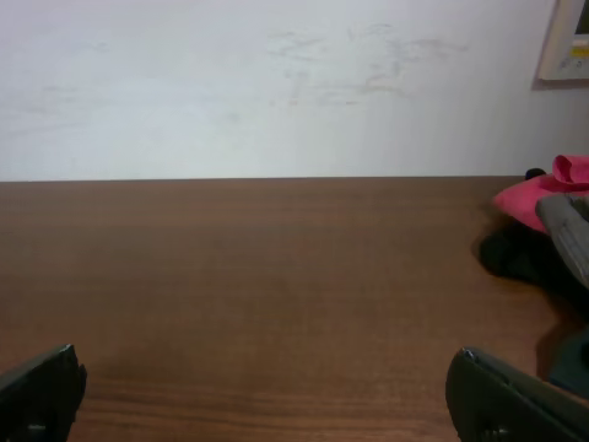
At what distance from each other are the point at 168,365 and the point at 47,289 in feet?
0.585

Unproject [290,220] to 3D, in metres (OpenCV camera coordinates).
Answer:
(-0.007, -0.001, 0.514)

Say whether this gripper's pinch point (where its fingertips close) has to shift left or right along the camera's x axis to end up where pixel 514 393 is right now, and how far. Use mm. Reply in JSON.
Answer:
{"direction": "right", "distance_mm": 47}

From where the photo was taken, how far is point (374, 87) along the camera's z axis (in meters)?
0.565

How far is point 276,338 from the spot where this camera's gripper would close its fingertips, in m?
0.249

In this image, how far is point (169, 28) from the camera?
522 millimetres

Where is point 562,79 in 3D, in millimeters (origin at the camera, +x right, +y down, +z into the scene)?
(360, -191, 560)

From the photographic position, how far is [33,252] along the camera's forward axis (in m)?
0.446

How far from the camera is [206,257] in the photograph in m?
0.439

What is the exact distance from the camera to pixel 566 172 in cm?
46.7

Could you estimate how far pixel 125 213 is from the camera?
53.2cm

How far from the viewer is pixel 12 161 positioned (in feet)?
1.996

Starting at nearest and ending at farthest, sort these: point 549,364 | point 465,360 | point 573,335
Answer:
point 465,360
point 549,364
point 573,335

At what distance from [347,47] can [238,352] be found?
0.420 meters

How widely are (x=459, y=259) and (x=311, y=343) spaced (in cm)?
20.3

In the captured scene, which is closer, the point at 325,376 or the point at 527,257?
the point at 325,376

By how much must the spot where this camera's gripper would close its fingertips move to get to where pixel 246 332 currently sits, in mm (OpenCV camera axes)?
(-35, 61, 247)

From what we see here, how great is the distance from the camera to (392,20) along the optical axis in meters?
0.524

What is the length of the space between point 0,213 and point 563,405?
0.657 meters

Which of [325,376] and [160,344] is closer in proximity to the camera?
[325,376]

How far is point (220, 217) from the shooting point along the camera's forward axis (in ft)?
1.707

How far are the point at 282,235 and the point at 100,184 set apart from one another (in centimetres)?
33.5

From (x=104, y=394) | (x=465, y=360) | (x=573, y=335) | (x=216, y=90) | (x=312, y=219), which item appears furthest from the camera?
(x=216, y=90)

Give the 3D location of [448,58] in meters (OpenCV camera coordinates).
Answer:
(0.206, -0.219, 0.549)

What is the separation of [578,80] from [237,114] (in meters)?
0.470

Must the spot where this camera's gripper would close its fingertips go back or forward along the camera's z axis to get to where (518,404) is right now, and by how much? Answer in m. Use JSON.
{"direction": "back", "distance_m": 0.021}

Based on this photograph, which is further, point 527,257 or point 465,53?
point 465,53
